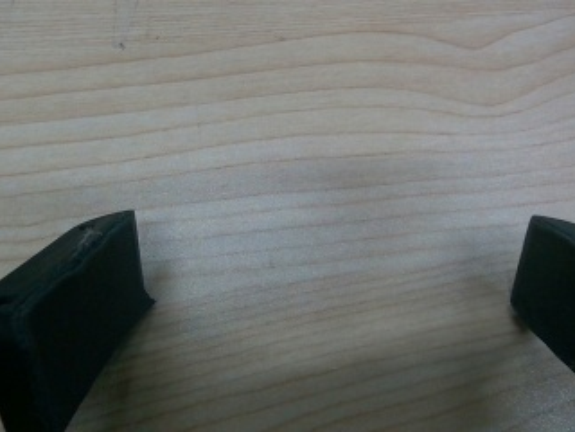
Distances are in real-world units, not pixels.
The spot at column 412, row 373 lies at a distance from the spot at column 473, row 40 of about 11.4 cm.
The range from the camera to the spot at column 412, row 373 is 9.1 cm.
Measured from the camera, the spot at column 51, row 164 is 11.6 cm away.
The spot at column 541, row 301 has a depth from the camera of 7.5 cm.
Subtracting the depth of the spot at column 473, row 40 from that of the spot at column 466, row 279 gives -3.5 cm.
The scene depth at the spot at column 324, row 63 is 13.1 cm.
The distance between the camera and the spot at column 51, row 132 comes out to 12.0 cm.
